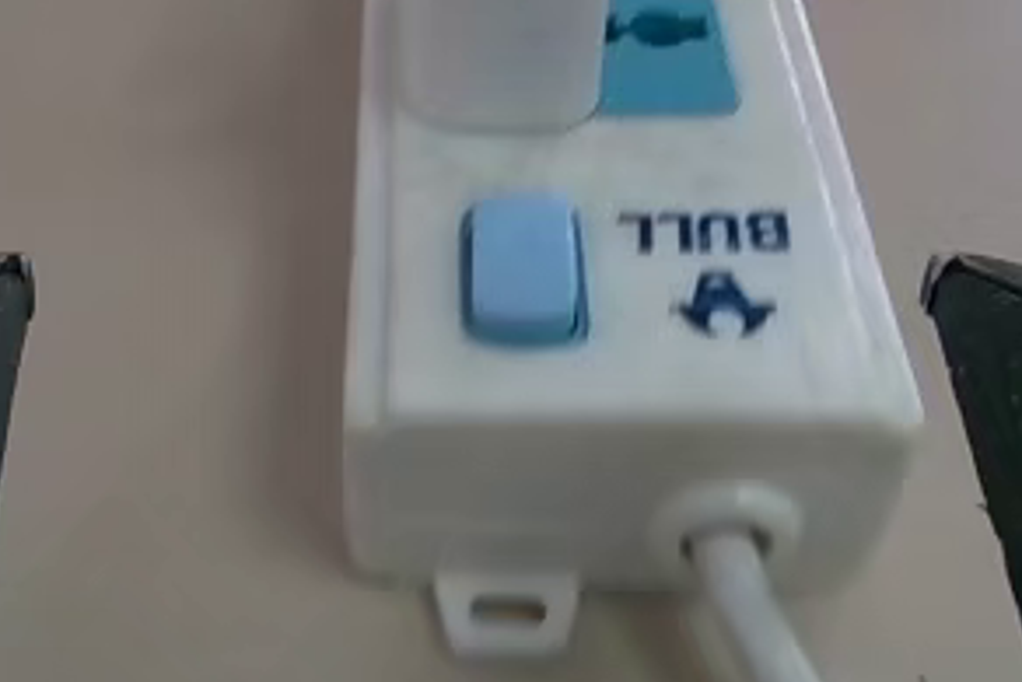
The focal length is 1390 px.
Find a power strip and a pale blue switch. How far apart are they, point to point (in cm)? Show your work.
Power strip: pixel (628, 347), depth ≈ 13.4 cm
Pale blue switch: pixel (519, 236), depth ≈ 14.1 cm
Offset across the image ≈ 1.4 cm
Depth offset = 14.1 - 13.4 = 0.7 cm
Distance = √(offset across the image² + depth offset²) = √(1.4² + 0.7²) = 1.6 cm
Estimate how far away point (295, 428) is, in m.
0.170
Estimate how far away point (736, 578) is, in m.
0.134
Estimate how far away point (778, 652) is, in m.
0.129
